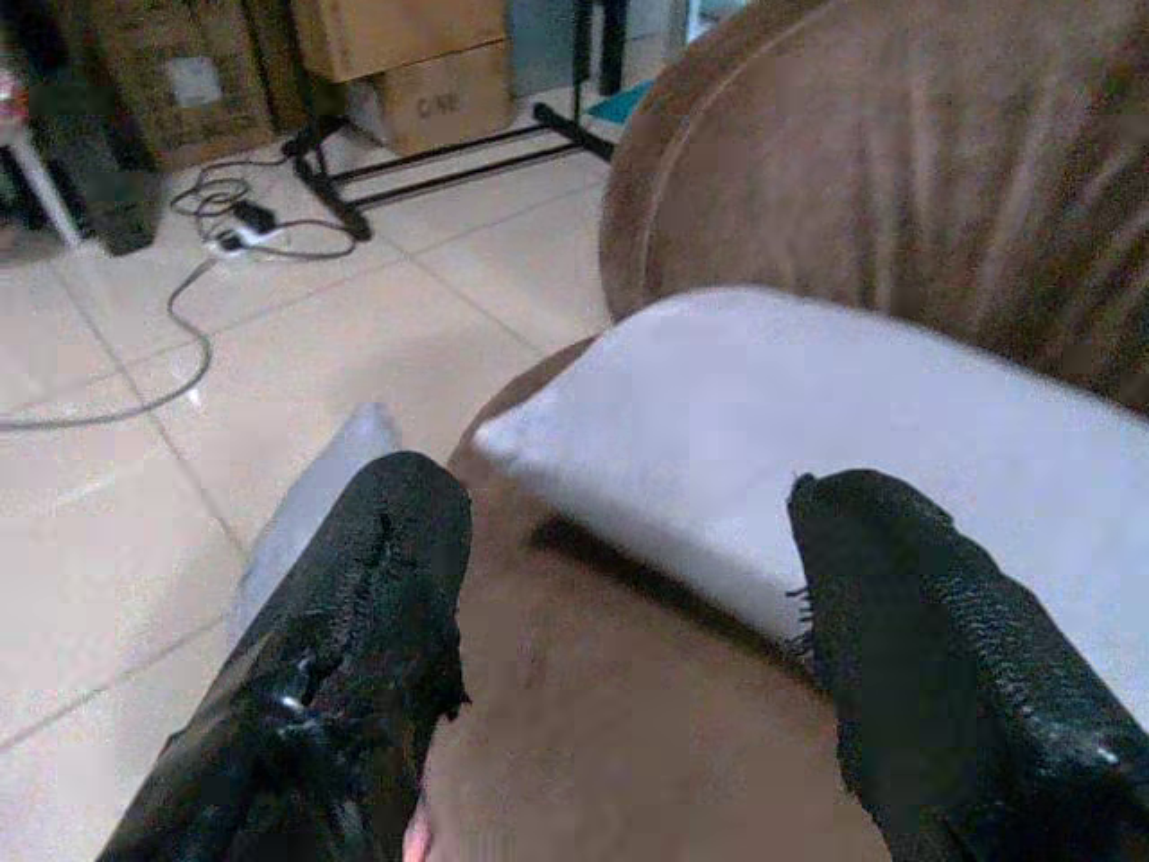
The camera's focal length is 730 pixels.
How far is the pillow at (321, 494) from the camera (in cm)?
54.4
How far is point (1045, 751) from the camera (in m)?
0.056
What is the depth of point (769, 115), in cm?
52.5
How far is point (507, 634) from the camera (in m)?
0.432
